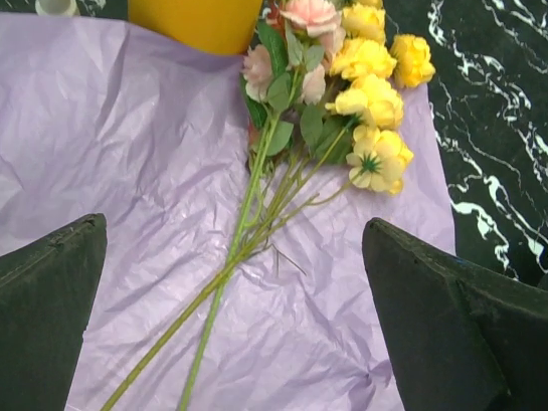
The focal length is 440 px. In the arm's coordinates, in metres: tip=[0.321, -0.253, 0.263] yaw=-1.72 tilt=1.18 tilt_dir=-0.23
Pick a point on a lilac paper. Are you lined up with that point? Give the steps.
Lilac paper: pixel (23, 122)
Going straight down, the gripper lands at: (183, 275)
Error right in the image ≈ -0.133 m
Error up in the image ≈ 0.111 m
Image right, in the arm's axes = (cos(yaw), sin(yaw)) = (cos(-1.72), sin(-1.72)) = (-0.149, -0.989)
Image up, in the arm's axes = (-sin(yaw), cos(yaw)) = (0.989, -0.149)
Move = error right · image right + error up · image up = -0.133 · (-0.149, -0.989) + 0.111 · (0.989, -0.149) = (0.130, 0.115) m
New position = tip + move = (0.321, -0.253) + (0.130, 0.115) = (0.451, -0.138) m
Distance to move = √(0.130² + 0.115²) = 0.174 m
Lined up (within 0.02 m)? 0.174 ≥ 0.02, so no
